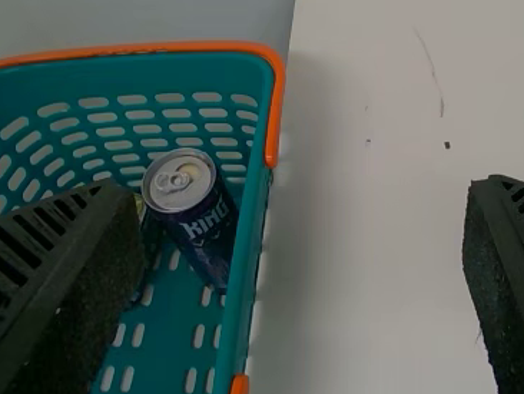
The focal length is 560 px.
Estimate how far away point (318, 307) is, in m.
0.349
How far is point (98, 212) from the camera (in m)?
0.105
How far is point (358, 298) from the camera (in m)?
0.350
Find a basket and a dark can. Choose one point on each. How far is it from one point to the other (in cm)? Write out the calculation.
Basket: pixel (16, 131), depth ≈ 47.4 cm
Dark can: pixel (185, 194), depth ≈ 39.5 cm
Gap across the image ≈ 17.4 cm
Depth gap = 47.4 - 39.5 = 7.9 cm
Straight-line distance = sqrt(gap across the image^2 + depth gap^2) = sqrt(17.4^2 + 7.9^2) = 19.1 cm
